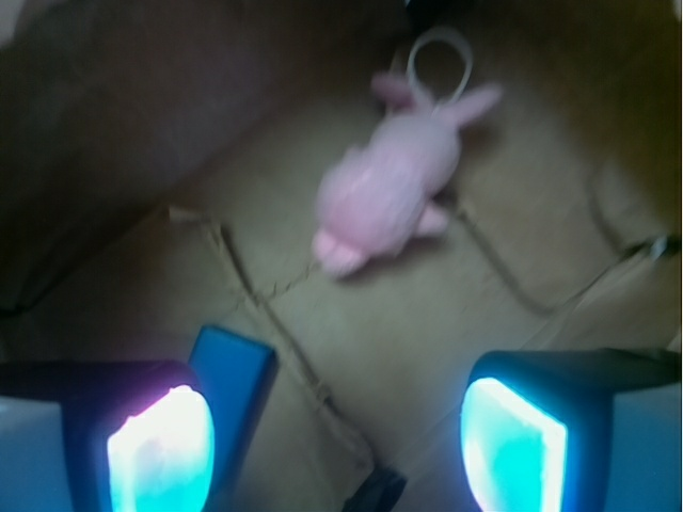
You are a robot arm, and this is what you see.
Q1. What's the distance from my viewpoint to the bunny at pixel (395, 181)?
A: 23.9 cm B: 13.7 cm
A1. B

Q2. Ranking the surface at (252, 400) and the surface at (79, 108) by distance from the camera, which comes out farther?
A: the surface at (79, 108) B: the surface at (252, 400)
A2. B

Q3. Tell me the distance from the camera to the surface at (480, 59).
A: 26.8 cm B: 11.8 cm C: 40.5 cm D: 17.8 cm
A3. D

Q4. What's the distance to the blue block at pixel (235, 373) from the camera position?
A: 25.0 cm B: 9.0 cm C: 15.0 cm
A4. C

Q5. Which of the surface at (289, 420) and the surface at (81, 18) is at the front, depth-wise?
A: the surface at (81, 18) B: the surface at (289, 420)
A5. A

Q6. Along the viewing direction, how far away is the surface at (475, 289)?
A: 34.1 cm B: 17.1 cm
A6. B

